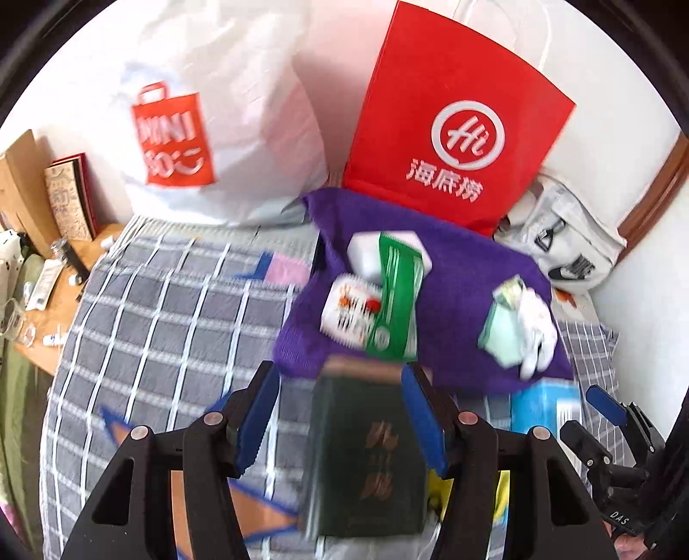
Need depth of the spot at pixel x=252, y=312 from the camera. Give it in centimetres.
23.3 cm.
What's nearer the camera in this picture, the spot at pixel x=307, y=236 or the checked bedding at x=164, y=310?
The checked bedding at x=164, y=310.
Need to know how much deeper the purple cloth at x=457, y=275 is than the spot at pixel x=421, y=404. Give it in centimetres.
22.4 cm.
Determine whether the spot at pixel x=182, y=177 is positioned at a distance of less than 40 cm from the camera. (Y/N)
Y.
Estimate how far from the lens the spot at pixel x=512, y=478 is. Give it in centimetres.
5.8 cm.
Tell me how far it is between the spot at pixel x=423, y=157 and the purple cloth at x=457, y=275. Give it in centimetres.
15.1 cm.
Given the spot at pixel x=423, y=157 and the spot at pixel x=529, y=420, return the one closer to the camera.
The spot at pixel x=529, y=420.
